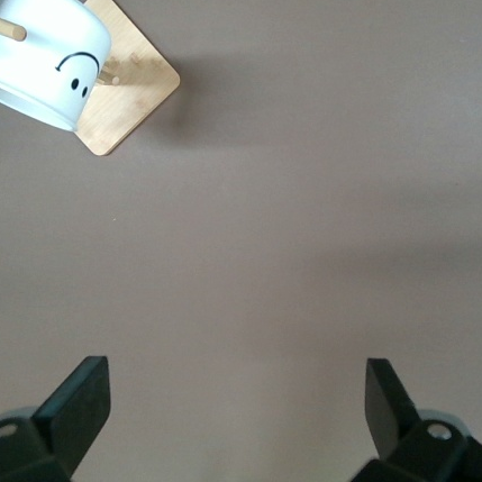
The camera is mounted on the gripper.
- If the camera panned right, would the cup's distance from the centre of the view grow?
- Yes
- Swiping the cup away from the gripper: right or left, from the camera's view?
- Left
